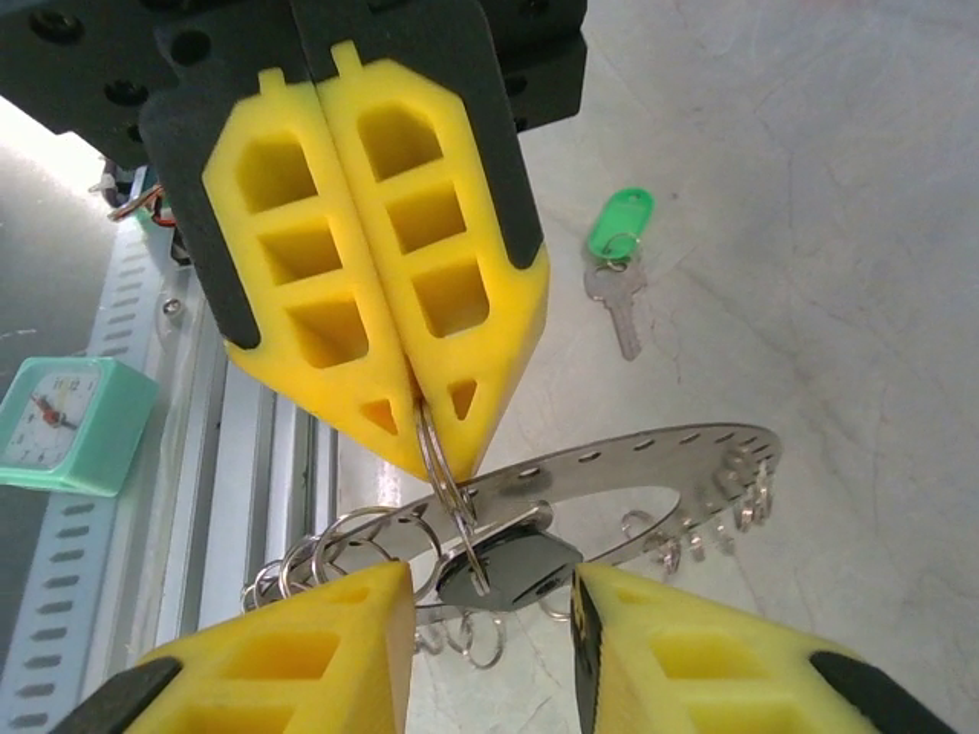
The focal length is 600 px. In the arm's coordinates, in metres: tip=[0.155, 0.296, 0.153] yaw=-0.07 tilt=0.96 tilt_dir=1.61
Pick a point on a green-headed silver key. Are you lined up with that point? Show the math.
Green-headed silver key: pixel (618, 230)
Spot straight below the gripper: (513, 613)
Offset right in the image ≈ 0.043 m
Offset up in the image ≈ 0.181 m
Image right, in the arm's axes = (cos(yaw), sin(yaw)) = (cos(-0.07), sin(-0.07)) = (0.998, -0.070)
Image up, in the arm's axes = (-sin(yaw), cos(yaw)) = (0.070, 0.998)
Move = offset right × image right + offset up × image up = 0.043 × (0.998, -0.070) + 0.181 × (0.070, 0.998) = (0.056, 0.178) m
Target = tip + move = (0.155, 0.296) + (0.056, 0.178) = (0.211, 0.474) m
Distance to move = √(0.056² + 0.178²) = 0.187 m
Lined up (within 0.02 m)? 0.187 ≥ 0.02, so no
